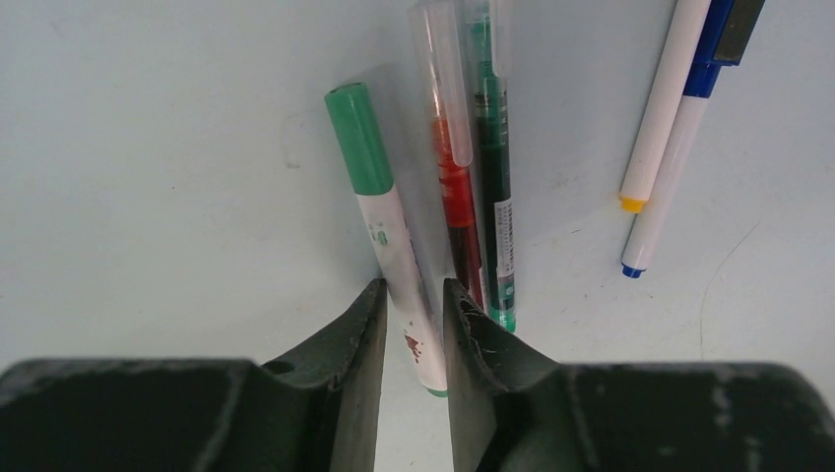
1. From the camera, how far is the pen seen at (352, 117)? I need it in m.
around 0.114 metres
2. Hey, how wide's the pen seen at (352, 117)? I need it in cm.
around 1.2 centimetres
